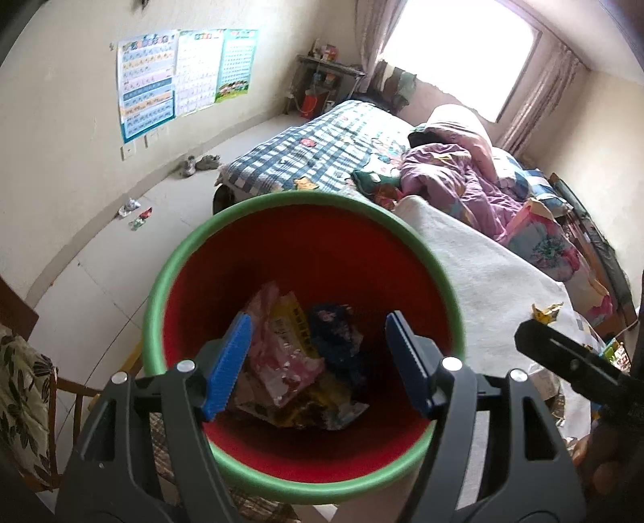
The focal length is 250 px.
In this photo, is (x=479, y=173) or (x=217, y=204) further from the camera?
(x=479, y=173)

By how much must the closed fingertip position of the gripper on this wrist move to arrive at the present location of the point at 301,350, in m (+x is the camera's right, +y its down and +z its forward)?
(-0.022, 0.078, 0.142)

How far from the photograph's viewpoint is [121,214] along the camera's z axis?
108.3 centimetres

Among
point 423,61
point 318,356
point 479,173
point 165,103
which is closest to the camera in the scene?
point 318,356

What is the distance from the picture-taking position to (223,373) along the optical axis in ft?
0.253

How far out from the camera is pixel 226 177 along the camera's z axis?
81.3 centimetres

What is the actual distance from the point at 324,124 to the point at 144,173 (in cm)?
113.7

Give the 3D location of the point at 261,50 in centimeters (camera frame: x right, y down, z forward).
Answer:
(-47.7, -164.2, 146.9)

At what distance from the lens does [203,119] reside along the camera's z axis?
1437 mm

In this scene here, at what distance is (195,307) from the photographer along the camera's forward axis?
0.605ft

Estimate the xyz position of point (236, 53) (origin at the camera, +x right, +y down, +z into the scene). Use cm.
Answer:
(-60.1, -142.0, 126.8)

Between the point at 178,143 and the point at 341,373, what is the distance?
1682 mm

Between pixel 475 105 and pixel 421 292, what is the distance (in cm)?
290.8

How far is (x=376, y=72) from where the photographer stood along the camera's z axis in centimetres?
214.2

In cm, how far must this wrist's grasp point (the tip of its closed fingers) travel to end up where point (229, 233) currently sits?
11.5

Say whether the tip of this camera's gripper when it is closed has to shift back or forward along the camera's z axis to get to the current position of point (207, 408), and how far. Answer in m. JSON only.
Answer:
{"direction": "back", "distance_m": 0.071}

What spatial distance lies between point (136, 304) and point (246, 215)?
3.398 feet

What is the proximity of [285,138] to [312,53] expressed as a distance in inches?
78.11

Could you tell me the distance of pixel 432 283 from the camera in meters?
0.212

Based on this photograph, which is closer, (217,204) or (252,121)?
(217,204)

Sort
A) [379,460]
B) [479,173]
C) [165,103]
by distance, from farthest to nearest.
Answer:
1. [479,173]
2. [165,103]
3. [379,460]

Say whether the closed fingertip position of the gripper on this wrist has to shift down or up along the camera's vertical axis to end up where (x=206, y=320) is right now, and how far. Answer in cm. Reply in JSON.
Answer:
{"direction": "down", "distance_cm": 2.9}

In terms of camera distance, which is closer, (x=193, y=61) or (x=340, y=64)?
(x=193, y=61)

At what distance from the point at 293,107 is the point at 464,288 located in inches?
109.19

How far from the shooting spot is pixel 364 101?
216.4cm

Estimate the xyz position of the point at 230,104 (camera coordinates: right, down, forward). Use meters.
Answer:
(-0.710, -1.164, 1.609)

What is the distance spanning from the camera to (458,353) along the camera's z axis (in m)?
0.166
